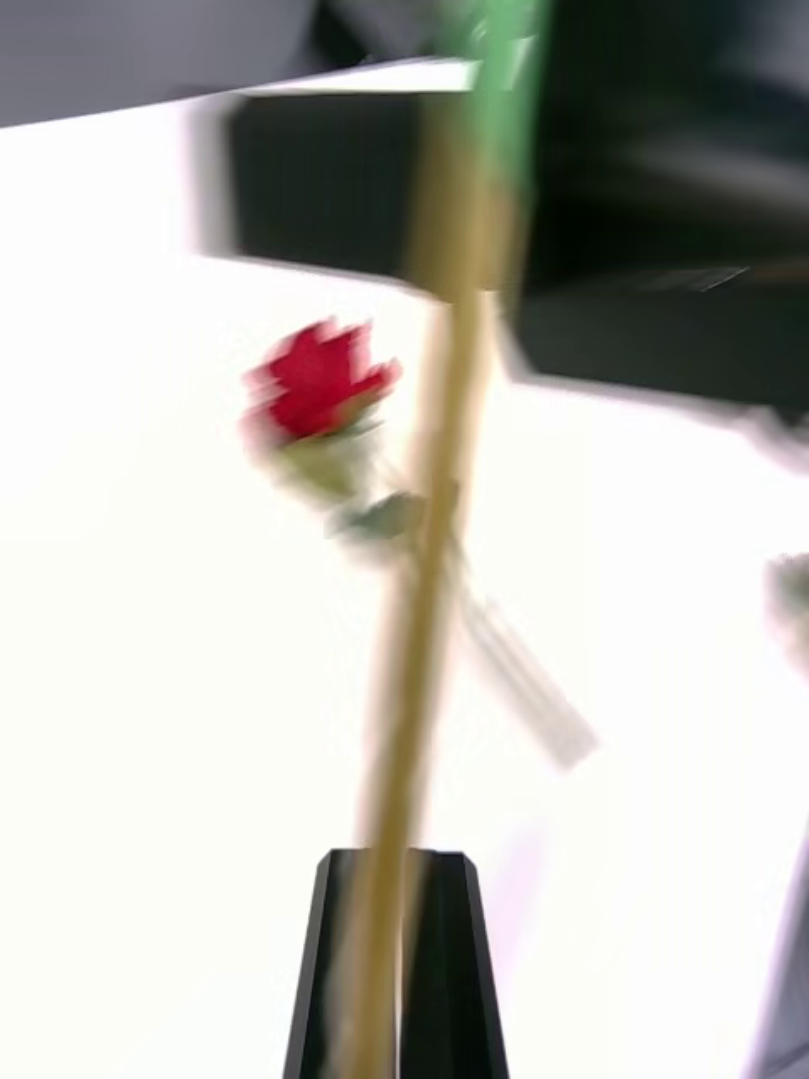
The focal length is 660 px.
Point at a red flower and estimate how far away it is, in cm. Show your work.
Pixel: (312, 380)
Endpoints: (286, 343), (346, 424)
Apparent span = sqrt((346 - 286)**2 + (424 - 343)**2) = 101 px
True span ~ 6.8 cm
Depth = focal length * true span / apparent span = 660 * 6.8 / 101 = 44.4 cm
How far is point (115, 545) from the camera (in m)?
0.340
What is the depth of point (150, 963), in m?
0.271
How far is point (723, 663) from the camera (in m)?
0.491
